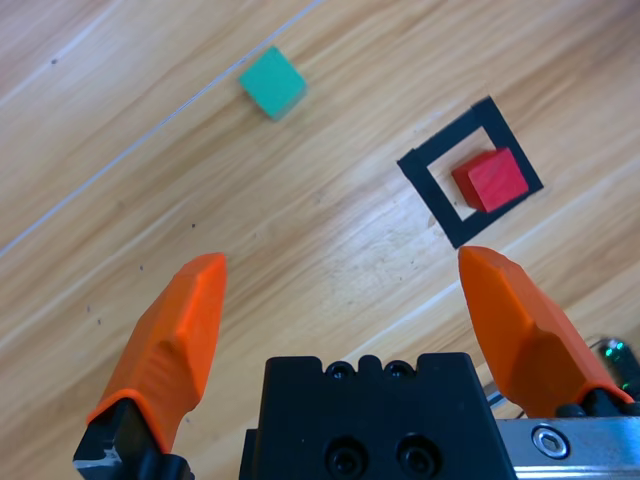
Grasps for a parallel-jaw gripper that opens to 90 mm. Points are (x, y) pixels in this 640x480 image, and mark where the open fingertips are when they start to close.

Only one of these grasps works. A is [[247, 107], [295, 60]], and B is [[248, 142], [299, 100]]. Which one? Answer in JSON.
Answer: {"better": "A", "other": "finger_hits_object"}

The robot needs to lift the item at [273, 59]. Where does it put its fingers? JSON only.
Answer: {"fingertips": [[250, 114], [302, 64]]}

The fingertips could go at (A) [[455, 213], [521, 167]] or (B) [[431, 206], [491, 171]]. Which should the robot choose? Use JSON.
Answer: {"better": "A", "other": "finger_hits_object"}

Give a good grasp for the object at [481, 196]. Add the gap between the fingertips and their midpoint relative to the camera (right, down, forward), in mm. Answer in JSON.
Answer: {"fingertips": [[466, 137], [497, 220]], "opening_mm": 83, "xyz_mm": [150, -58, 359]}

